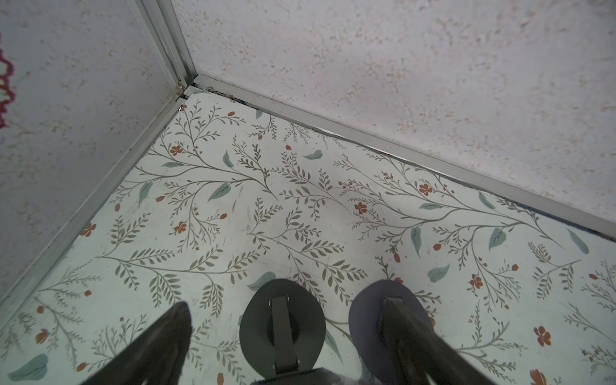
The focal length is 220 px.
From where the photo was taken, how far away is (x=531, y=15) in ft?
0.59

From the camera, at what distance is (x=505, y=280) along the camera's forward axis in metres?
0.24

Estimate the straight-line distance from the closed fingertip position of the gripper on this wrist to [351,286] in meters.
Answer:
0.16

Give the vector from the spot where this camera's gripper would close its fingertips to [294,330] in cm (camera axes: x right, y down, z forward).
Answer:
(0.6, 7.9, 12.0)

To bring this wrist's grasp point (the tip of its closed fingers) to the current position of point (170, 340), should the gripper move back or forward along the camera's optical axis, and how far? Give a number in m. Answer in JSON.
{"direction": "back", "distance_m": 0.017}

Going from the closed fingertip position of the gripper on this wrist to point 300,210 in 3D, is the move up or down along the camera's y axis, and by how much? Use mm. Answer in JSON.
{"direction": "up", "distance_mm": 28}

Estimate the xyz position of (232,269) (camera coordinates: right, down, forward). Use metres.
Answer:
(-0.063, 0.081, 0.239)

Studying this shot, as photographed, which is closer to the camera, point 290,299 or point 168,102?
point 290,299

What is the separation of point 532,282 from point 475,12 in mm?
270

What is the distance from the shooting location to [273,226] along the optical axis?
25.9 centimetres

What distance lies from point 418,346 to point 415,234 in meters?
0.22

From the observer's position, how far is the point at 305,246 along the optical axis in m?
0.25

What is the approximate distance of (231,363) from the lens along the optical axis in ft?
0.67

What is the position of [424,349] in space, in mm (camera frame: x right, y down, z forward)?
(42, 46, 67)

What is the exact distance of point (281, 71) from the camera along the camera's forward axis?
31.9cm

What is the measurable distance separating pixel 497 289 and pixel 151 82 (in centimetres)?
53.9

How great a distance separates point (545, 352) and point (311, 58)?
0.39 m

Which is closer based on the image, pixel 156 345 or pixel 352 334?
pixel 156 345

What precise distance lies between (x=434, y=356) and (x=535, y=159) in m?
0.36

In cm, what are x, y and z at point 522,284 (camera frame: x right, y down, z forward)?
(25.9, 9.7, 23.9)

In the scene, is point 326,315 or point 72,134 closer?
point 326,315

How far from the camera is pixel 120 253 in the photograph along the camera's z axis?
0.797ft

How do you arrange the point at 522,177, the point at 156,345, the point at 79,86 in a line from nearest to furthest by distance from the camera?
the point at 156,345 → the point at 79,86 → the point at 522,177

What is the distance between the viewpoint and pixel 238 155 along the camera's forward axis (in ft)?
0.98

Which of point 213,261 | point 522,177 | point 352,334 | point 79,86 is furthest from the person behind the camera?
point 522,177

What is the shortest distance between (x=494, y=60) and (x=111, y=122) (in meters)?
0.48

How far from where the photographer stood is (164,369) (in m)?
0.08
